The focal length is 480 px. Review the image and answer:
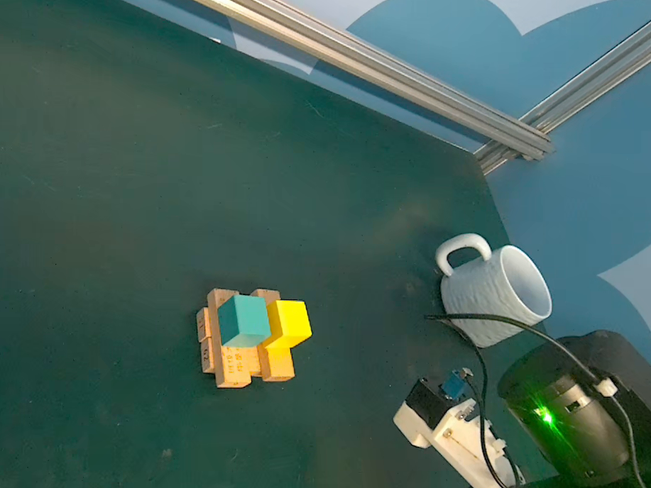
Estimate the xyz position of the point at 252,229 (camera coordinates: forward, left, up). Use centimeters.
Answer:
(48.4, 8.0, 1.2)

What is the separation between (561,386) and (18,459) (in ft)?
1.047

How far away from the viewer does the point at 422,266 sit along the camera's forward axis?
0.655 metres

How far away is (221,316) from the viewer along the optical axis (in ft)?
1.215

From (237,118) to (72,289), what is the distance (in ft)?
0.942

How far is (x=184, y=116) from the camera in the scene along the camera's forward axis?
1.613 ft

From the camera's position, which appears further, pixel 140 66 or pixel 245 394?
pixel 140 66

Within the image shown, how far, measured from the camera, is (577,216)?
856 millimetres

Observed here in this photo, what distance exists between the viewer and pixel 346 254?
0.563m

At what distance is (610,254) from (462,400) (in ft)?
1.811

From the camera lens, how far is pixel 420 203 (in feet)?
2.385

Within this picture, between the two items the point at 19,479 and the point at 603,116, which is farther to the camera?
the point at 603,116

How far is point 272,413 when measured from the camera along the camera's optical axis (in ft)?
1.316

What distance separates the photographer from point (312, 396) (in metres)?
0.438

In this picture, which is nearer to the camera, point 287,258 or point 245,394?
point 245,394

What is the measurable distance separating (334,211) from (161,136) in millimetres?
223

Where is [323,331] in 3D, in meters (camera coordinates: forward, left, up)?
(0.485, 0.008, -0.084)

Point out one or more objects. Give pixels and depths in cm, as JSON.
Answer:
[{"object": "pale grey mug", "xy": [495, 298], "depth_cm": 59.1}, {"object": "tower", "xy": [248, 342], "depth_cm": 36.8}]
